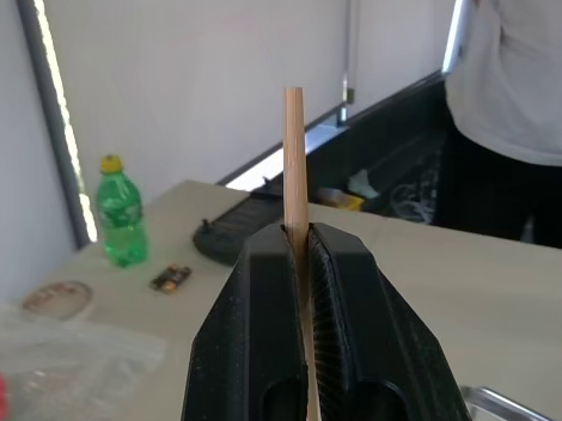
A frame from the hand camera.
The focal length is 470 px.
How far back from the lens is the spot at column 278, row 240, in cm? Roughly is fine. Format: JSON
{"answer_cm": 8}
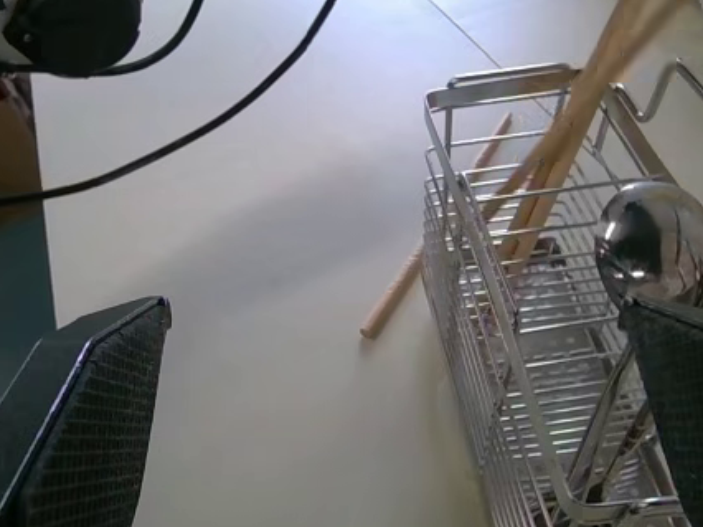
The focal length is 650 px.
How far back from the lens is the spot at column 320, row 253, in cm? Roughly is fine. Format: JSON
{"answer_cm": 44}
